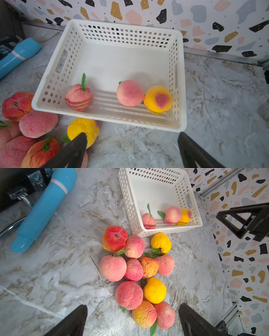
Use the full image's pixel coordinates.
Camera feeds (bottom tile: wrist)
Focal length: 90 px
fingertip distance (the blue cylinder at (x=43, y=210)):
27.2 cm
